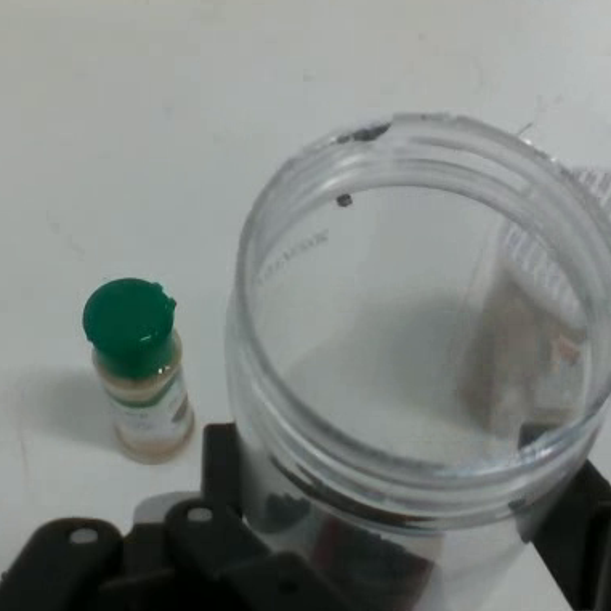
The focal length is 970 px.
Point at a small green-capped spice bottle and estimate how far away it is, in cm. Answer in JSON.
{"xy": [127, 315], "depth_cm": 38.5}
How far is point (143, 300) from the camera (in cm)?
38.8
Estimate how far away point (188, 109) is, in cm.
57.6
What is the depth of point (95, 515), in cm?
45.0
